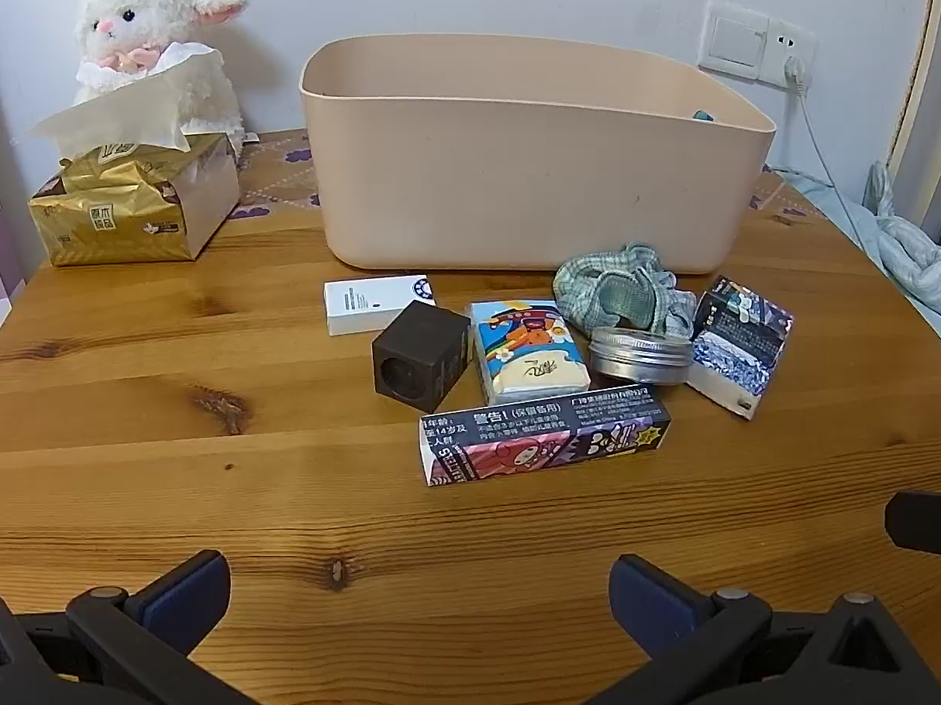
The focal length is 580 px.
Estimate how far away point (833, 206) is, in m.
0.58
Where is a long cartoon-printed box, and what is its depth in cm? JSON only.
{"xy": [530, 435], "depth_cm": 23.6}
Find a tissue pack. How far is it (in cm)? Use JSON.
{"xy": [121, 201], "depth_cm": 33.7}
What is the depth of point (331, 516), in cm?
23.8
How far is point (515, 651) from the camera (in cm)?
19.8
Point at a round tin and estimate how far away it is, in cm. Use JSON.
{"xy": [629, 355], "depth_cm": 25.3}
